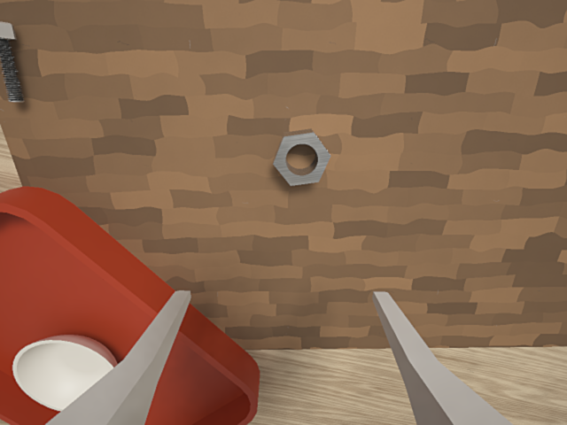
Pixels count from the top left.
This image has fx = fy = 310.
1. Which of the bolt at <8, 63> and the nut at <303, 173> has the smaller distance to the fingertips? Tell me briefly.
Looks like the nut.
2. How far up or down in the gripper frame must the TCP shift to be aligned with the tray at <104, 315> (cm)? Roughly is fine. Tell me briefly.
Approximately 9 cm down.
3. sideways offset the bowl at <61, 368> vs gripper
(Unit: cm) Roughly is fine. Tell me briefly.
Should be 20 cm to the left.
